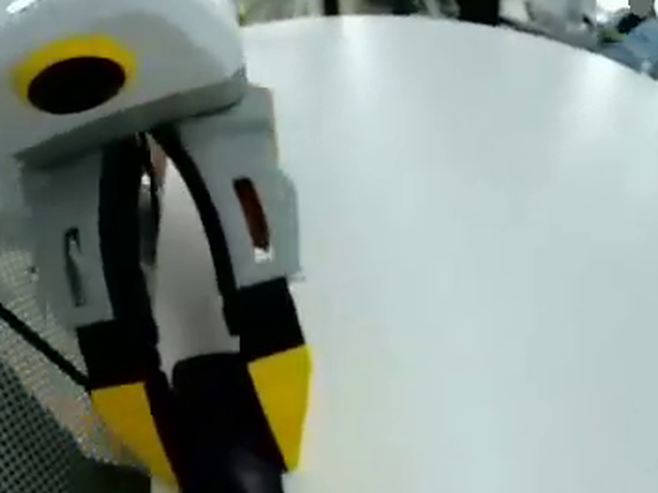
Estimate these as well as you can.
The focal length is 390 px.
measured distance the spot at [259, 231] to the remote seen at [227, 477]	0.084m.
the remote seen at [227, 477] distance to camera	0.113m.
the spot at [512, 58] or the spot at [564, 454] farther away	The spot at [512, 58].
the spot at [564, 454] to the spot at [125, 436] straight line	0.179m.
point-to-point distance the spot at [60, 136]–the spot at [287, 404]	0.110m.
